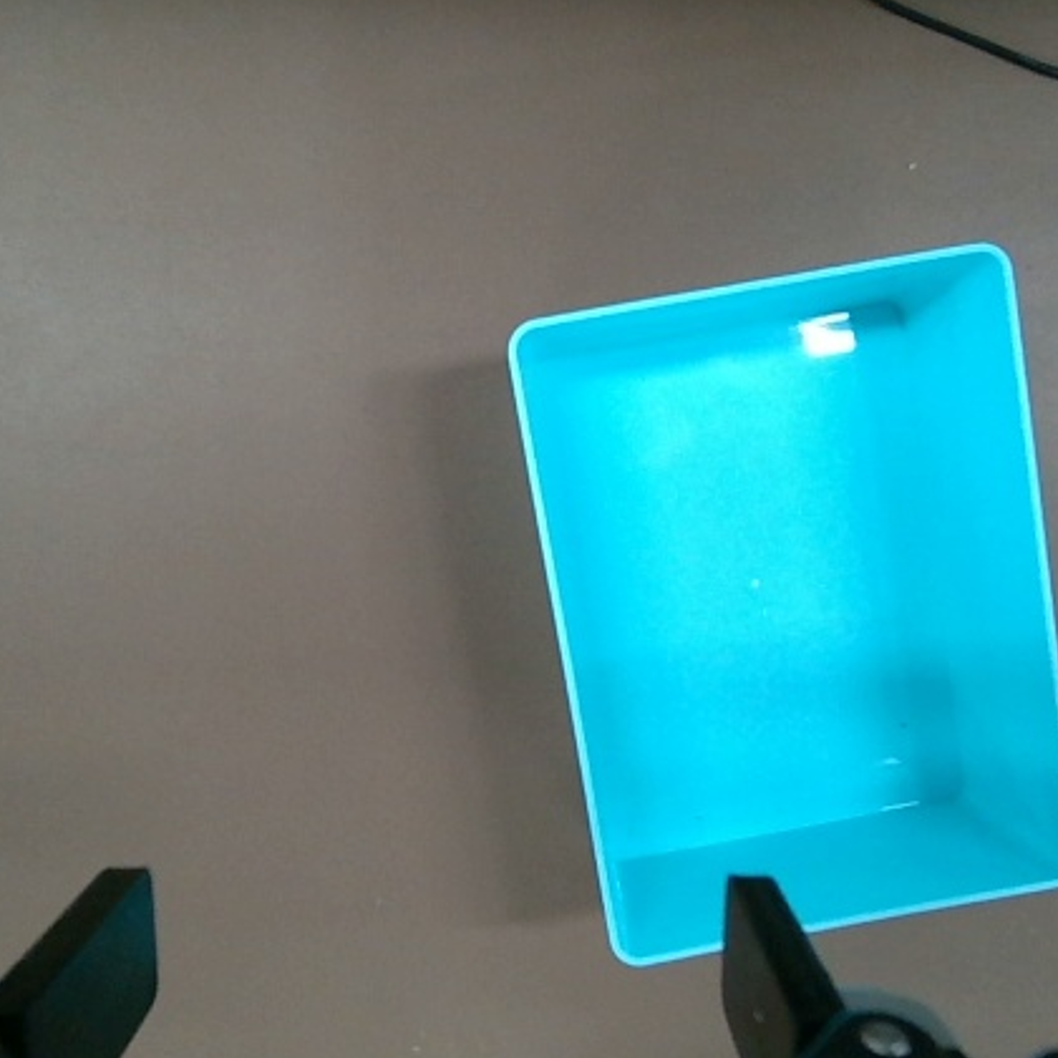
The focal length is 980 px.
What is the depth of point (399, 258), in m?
0.545
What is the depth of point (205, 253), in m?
0.541
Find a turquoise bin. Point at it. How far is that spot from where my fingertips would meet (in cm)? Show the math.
Where the fingertips would meet: pixel (447, 897), depth ≈ 16.4 cm
Turquoise bin: pixel (784, 469), depth ≈ 56.0 cm
Ahead = object depth - fingertip depth = 56.0 - 16.4 = 39.6 cm
Right of the fingertips ≈ 16.7 cm
Down from the fingertips ≈ -10.2 cm
Total distance = sqrt(ahead^2 + right^2 + down^2) = sqrt(39.6^2 + 16.7^2 + (-10.2)^2) = 44.2 cm
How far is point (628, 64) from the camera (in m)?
0.538
